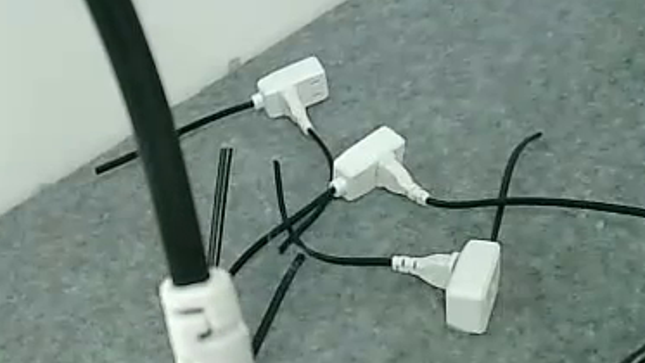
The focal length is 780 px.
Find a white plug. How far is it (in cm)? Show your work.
Pixel: (293, 87)
Opposite edges: (277, 117), (309, 58)
Size in the image = sqrt((309 - 277)^2 + (117 - 58)^2) = 67 px
Physical size ≈ 5.1 cm
Depth = focal length * physical size / size in the image = 780 * 5.1 / 67 = 59.4 cm
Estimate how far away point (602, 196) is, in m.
0.49
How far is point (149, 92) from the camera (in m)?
0.10
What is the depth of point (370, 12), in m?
0.69
